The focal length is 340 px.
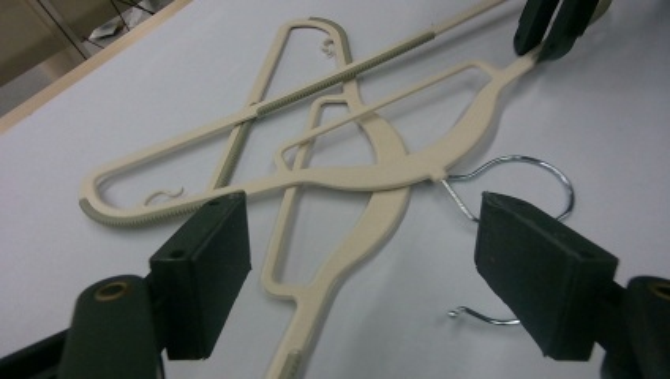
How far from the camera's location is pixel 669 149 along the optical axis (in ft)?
0.607

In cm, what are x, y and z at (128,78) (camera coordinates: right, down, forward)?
(-21.2, -11.5, 35.0)

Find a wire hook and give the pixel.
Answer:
(517, 160)

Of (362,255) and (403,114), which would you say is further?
(403,114)

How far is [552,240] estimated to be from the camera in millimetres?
73

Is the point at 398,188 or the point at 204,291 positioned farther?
the point at 398,188

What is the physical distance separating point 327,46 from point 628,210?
10.05 inches

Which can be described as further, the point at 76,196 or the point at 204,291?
the point at 76,196

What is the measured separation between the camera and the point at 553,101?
221 millimetres

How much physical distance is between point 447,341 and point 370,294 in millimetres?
39

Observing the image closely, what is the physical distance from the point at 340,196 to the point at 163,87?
228 millimetres

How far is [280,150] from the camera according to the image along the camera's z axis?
237 mm

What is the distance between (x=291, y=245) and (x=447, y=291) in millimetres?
84

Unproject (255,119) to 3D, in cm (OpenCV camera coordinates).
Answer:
(-6.1, -5.4, 26.3)

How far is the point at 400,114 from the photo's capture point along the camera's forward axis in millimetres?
240

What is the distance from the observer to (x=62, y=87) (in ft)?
1.337

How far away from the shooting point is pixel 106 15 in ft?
4.671

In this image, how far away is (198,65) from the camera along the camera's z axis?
0.338 m
